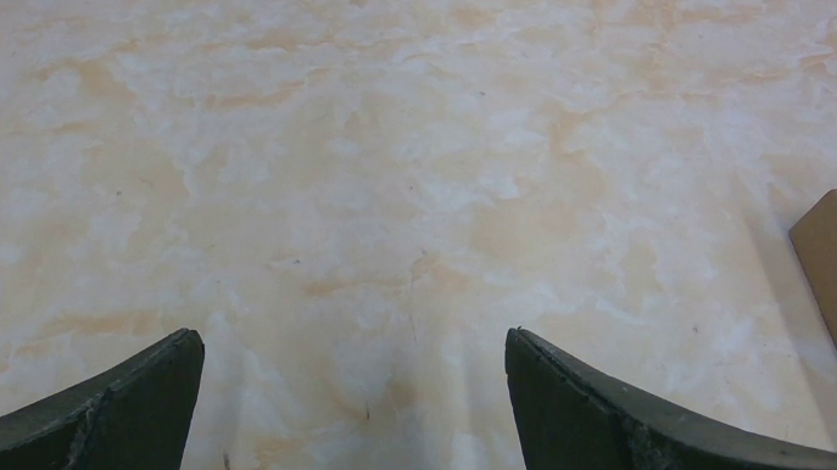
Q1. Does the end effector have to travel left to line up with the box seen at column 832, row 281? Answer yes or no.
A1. no

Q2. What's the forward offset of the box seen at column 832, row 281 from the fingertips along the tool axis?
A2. About 50mm.

